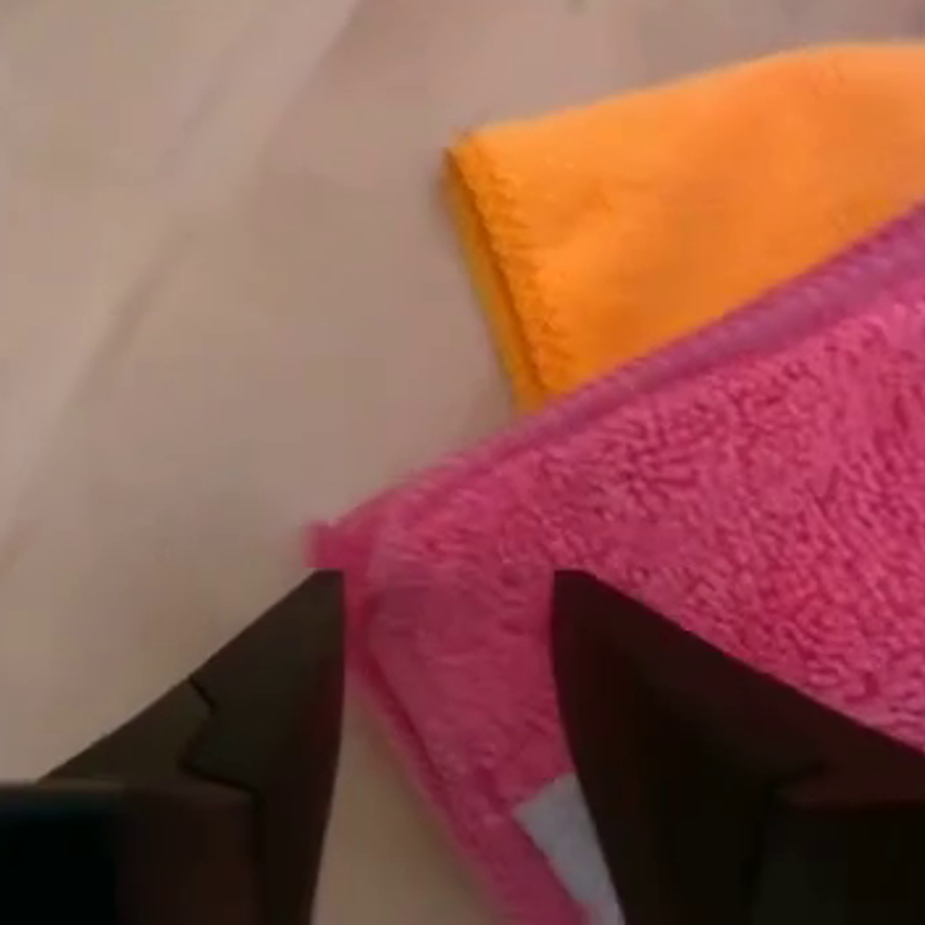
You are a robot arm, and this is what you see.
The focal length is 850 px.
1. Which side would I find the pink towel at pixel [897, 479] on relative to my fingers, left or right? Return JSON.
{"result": "right"}
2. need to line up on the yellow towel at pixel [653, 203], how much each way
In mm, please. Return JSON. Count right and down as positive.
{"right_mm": 30, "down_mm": -47}
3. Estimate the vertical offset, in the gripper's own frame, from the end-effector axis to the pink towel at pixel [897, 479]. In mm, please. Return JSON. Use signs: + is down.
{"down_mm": -14}
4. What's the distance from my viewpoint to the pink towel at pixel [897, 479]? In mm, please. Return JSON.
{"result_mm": 110}
